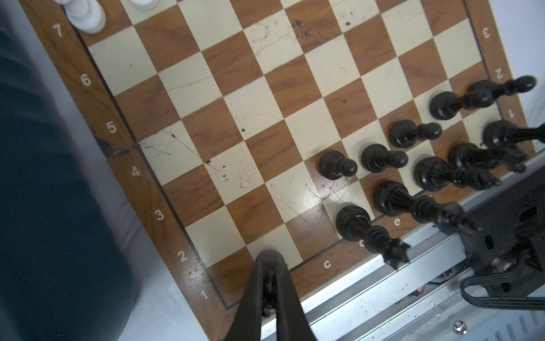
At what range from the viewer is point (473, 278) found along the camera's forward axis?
13.9 centimetres

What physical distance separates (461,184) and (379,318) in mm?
111

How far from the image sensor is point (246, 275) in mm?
113

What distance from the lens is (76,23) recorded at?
9.3cm

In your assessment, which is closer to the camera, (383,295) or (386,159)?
(386,159)

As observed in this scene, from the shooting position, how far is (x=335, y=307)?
0.140m

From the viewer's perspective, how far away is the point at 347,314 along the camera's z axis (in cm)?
14.1

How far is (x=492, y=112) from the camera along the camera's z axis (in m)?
0.123

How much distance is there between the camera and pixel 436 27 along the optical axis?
11.5 centimetres

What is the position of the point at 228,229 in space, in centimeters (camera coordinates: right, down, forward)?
(-2.4, 3.4, 11.0)

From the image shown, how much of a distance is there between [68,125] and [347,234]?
0.566 feet

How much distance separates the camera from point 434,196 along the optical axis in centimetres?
12.2

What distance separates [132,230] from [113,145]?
51 mm

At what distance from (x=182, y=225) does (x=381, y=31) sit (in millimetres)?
155

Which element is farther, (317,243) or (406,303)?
(406,303)

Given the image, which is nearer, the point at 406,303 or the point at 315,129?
the point at 315,129

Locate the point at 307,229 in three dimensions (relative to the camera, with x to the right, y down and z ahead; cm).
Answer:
(2.2, 3.6, 11.5)
